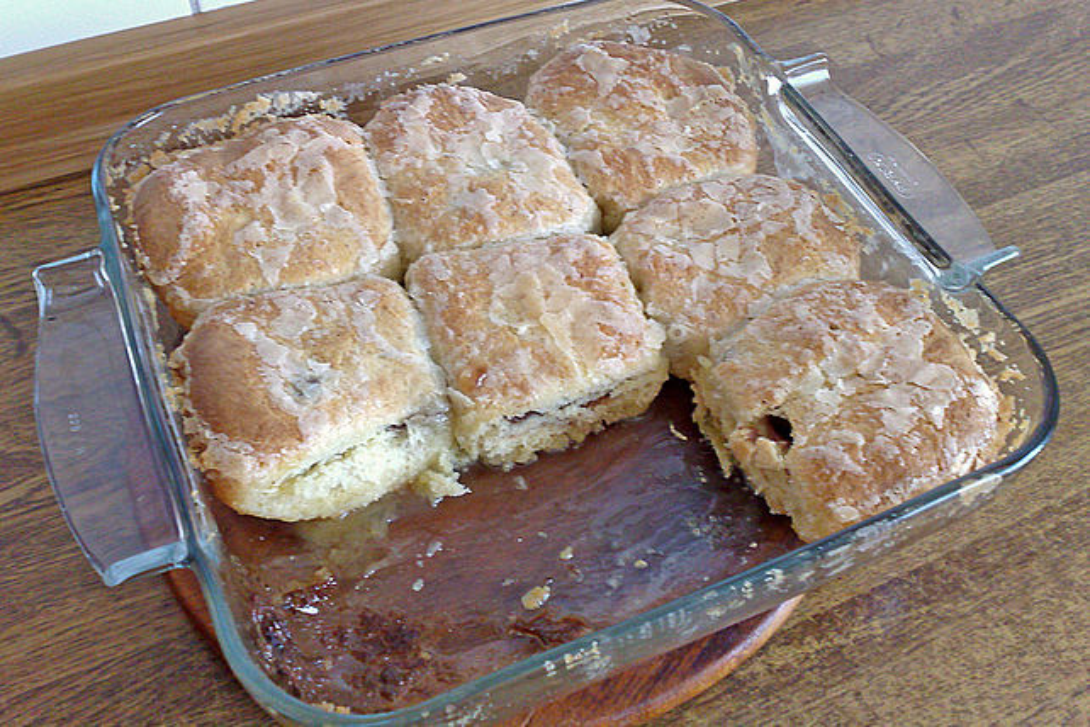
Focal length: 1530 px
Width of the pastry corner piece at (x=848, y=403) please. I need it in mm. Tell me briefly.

Close to 69 millimeters.

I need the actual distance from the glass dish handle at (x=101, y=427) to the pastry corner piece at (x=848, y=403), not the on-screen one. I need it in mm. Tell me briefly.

roughly 210 millimeters

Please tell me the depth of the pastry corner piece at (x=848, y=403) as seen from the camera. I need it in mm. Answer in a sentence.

The pastry corner piece at (x=848, y=403) sits about 438 millimeters away.

